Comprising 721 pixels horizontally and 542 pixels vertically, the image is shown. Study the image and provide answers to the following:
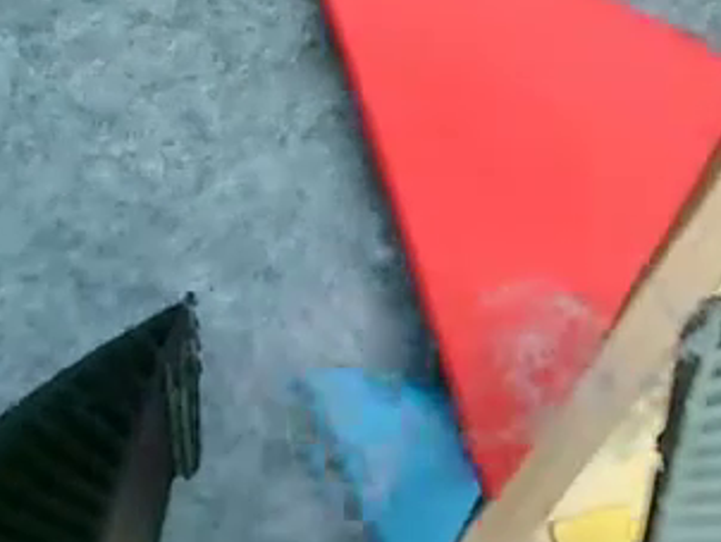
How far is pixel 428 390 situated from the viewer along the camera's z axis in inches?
6.56

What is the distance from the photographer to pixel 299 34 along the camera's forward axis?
0.14 metres

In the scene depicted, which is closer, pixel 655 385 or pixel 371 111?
pixel 371 111

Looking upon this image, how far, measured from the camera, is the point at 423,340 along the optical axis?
16.4cm

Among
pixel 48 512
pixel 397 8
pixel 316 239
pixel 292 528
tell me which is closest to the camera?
pixel 48 512

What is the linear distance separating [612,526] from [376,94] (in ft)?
0.27

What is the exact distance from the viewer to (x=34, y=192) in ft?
0.49

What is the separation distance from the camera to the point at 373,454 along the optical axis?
0.17m

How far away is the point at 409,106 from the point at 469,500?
0.06 metres

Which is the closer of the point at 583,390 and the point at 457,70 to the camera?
the point at 457,70

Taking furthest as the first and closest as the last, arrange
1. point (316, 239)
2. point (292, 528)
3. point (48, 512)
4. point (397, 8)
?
point (292, 528) > point (316, 239) > point (397, 8) > point (48, 512)

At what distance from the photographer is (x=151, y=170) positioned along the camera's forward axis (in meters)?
0.15

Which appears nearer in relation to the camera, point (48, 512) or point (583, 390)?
point (48, 512)

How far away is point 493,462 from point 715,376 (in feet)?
0.19

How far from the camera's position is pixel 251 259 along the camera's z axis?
0.513 feet

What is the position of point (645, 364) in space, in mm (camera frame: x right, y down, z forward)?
(39, 13, 157)

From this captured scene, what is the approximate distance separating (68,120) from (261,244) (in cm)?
3.3

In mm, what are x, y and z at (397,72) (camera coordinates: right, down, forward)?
(5, -25, 137)

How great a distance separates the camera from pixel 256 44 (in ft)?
0.47

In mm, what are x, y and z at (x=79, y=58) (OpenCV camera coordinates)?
(-38, -29, 142)

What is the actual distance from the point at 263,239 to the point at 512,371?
40 millimetres

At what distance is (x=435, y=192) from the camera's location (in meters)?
0.14

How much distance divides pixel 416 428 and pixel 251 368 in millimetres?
26
